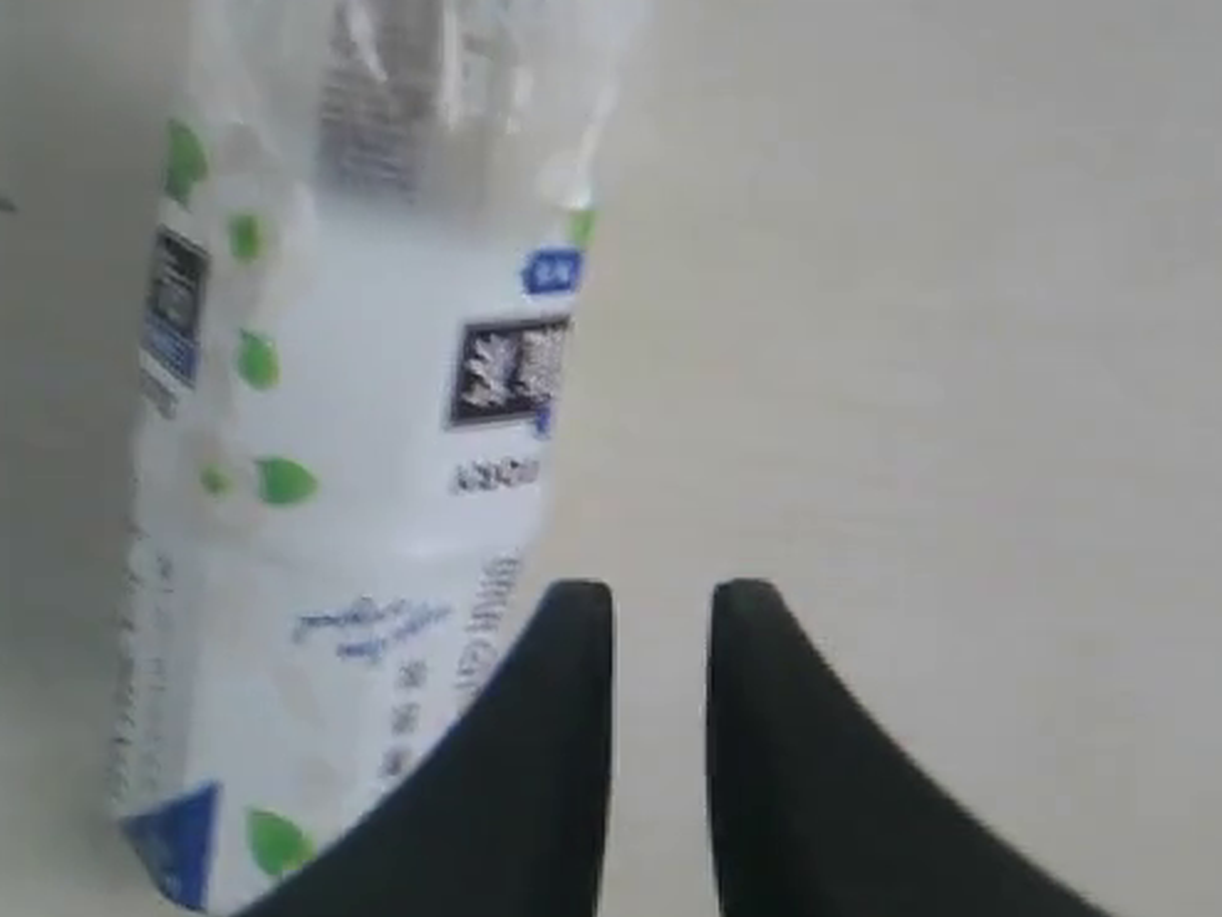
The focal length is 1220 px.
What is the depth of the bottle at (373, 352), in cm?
17.3
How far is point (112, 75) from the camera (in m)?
0.217
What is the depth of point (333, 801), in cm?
18.4
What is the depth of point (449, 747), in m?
0.085
